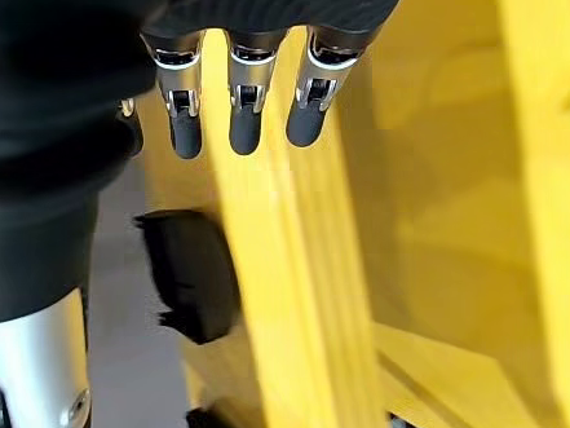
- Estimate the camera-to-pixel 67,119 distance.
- Around 5 centimeters.
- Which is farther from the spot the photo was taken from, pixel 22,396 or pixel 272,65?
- Pixel 272,65.
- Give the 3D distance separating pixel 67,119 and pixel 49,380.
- Around 5 centimeters.
